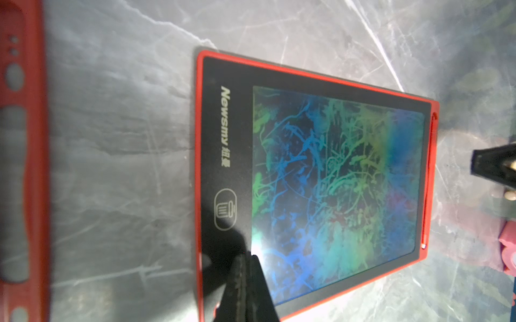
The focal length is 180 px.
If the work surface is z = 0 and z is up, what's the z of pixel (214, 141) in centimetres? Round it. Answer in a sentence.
Relative to the work surface, the height of pixel (214, 141) is 0 centimeters.
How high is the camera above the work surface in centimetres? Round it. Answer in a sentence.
The camera is 9 centimeters above the work surface.
